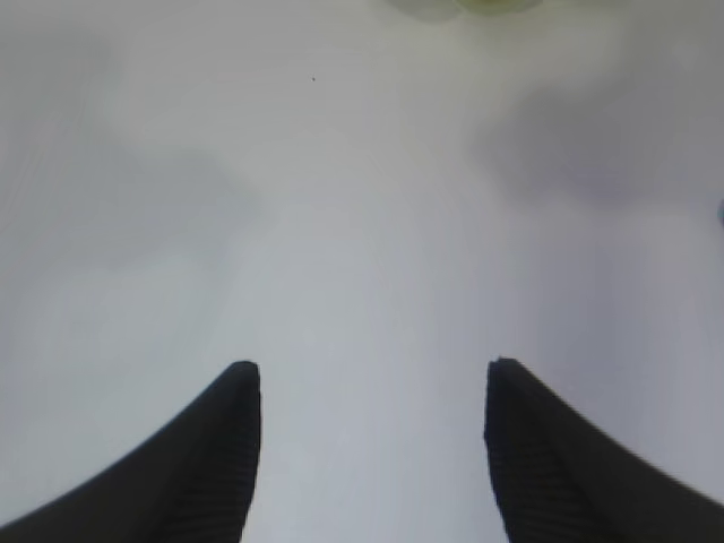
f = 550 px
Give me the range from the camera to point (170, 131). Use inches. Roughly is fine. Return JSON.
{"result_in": 14}

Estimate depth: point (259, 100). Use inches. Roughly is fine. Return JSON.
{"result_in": 14}

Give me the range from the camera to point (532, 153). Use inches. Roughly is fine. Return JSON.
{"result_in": 13}

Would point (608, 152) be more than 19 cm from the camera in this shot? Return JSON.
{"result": true}

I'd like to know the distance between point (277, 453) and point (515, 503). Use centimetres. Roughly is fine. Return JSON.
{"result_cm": 26}

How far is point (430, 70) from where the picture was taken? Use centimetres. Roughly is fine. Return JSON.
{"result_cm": 35}

